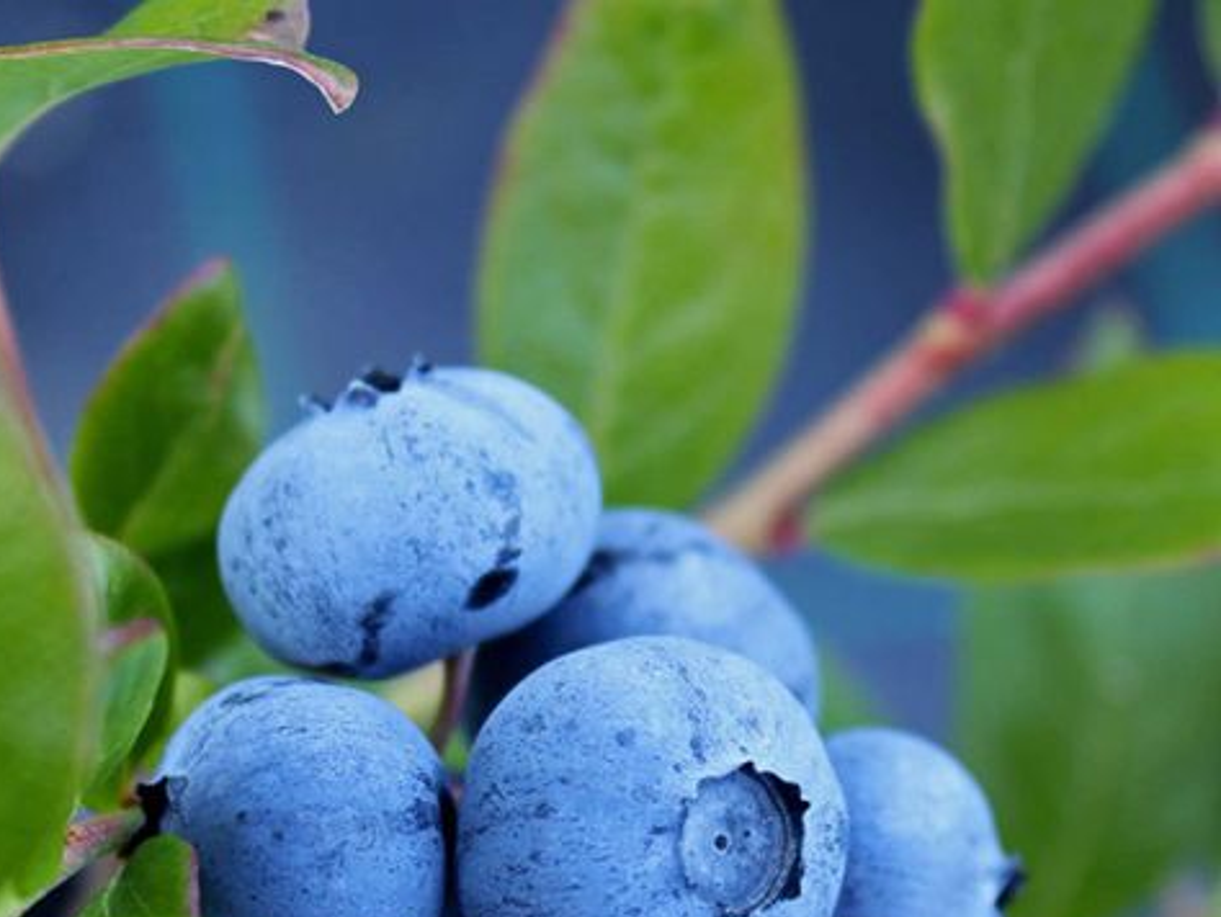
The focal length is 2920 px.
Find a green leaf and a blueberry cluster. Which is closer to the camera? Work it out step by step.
Green leaf: at (176, 444), depth ~ 13.7 cm
Blueberry cluster: at (565, 830), depth ~ 10.6 cm
Depths: 10.6 < 13.7
Answer: blueberry cluster
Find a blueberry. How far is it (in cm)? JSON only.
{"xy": [650, 843], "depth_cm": 10.6}
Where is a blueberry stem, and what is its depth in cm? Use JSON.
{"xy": [452, 699], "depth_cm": 12.7}
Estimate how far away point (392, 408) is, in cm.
11.6
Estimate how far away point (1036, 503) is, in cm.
16.3
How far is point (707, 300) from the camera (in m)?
0.168
